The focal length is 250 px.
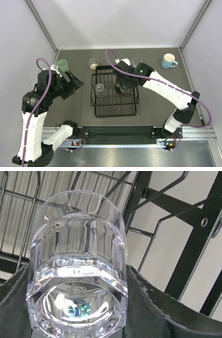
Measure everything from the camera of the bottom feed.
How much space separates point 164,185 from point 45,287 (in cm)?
30.8

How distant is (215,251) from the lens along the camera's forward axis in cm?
43.2

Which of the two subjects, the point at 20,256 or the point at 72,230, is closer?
the point at 72,230

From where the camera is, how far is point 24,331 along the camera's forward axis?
10.8 cm

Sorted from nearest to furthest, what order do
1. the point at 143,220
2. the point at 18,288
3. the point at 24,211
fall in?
the point at 18,288
the point at 24,211
the point at 143,220

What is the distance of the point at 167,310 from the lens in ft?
0.286

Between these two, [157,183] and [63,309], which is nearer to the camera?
[63,309]

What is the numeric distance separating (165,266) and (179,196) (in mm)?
116

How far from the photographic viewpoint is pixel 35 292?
4.46 inches

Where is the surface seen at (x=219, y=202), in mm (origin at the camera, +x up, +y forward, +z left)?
(27, 136, -57)

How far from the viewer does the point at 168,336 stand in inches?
2.76

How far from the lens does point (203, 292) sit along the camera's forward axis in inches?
18.17

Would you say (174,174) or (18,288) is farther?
(174,174)

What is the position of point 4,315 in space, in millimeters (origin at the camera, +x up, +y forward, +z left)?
(-20, 79, 34)

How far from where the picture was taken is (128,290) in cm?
12.4

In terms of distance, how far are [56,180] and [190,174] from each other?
0.196 metres

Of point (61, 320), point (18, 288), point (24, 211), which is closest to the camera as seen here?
point (18, 288)

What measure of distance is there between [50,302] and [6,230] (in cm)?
28.8

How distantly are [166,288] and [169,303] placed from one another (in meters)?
0.074

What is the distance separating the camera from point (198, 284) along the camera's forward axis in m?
0.454

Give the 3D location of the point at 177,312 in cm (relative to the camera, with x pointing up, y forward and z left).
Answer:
(-1.9, 8.5, -2.1)

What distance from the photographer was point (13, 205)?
354 millimetres

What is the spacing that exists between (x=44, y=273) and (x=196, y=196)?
13.09 inches
